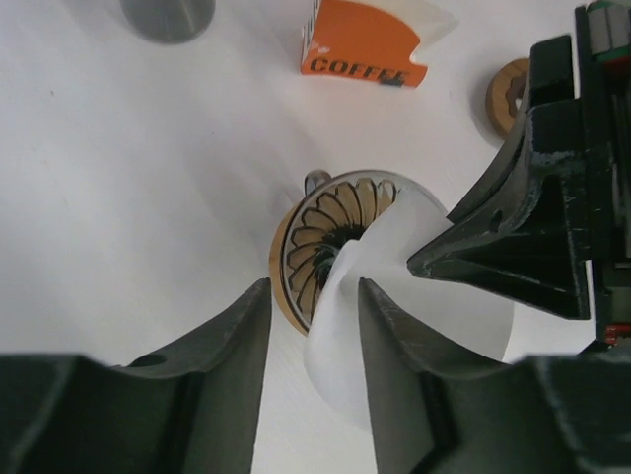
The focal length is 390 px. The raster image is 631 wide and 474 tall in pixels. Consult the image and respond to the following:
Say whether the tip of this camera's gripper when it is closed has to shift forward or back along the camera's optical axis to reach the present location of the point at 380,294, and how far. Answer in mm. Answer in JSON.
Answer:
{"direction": "back", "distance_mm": 27}

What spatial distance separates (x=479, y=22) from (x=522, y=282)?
39.0 cm

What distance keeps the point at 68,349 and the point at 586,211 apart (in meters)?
0.39

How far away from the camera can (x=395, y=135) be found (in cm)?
40.4

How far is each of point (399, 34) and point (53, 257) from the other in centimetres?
35.7

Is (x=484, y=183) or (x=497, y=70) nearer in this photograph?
(x=484, y=183)

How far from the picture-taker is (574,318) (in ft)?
0.51

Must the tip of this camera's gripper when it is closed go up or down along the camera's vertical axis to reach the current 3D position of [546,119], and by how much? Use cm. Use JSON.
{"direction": "up", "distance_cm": 4.9}

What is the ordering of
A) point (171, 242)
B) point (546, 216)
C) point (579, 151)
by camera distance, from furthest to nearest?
point (171, 242) > point (546, 216) > point (579, 151)

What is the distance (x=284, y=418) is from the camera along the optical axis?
1.187 feet

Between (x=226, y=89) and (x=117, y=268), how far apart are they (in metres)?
0.20

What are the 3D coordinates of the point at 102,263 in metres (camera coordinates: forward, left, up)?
(0.349, 0.198, -0.021)

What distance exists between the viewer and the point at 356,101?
401 millimetres

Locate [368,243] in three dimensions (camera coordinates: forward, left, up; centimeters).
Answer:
(20.5, -2.6, -0.2)

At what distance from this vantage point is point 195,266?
361 millimetres

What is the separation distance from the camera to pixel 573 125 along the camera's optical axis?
95mm

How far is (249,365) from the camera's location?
9.8cm

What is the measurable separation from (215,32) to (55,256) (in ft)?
0.86

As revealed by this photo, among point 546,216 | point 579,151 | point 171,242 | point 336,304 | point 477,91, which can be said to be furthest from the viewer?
point 477,91

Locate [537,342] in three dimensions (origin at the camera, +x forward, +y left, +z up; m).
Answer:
(0.410, -0.235, -0.109)

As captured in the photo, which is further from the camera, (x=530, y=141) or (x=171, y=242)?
(x=171, y=242)

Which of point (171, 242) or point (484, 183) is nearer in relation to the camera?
point (484, 183)

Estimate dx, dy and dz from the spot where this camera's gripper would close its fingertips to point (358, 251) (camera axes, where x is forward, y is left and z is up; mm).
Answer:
(55, -23, 12)

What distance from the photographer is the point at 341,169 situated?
1.285ft

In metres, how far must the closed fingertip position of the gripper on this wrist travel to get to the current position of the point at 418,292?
0.09

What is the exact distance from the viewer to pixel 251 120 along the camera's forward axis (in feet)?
1.25

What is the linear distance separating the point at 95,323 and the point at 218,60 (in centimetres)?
27.6
